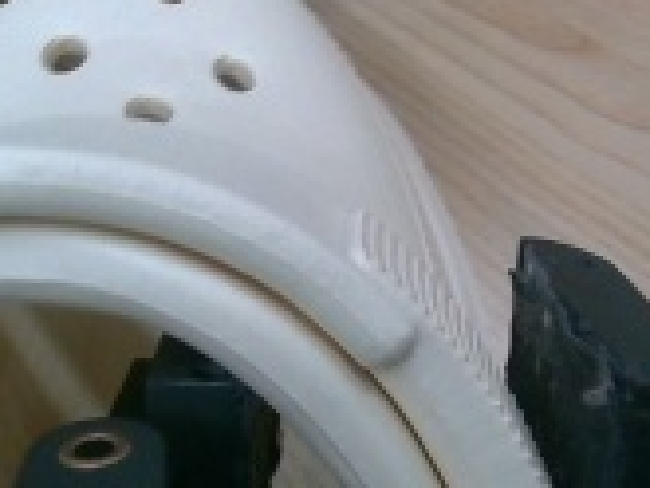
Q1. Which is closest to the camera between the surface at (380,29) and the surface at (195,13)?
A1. the surface at (195,13)

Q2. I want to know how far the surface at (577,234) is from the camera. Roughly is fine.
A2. 170 mm

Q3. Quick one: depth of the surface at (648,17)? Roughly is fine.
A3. 194 mm

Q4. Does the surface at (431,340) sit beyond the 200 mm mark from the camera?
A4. no

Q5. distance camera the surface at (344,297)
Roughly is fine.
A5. 72 mm

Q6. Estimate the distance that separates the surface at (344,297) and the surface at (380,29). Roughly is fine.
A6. 144 mm

